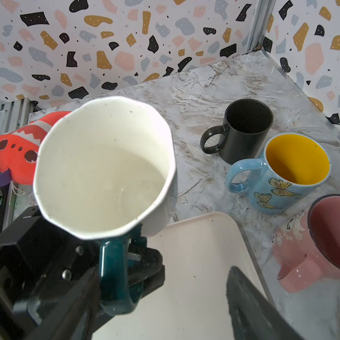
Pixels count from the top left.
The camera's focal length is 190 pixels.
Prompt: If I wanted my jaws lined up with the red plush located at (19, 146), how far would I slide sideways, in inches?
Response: Left: 10.8 in.

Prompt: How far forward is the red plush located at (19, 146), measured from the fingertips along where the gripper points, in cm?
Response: 28.9 cm.

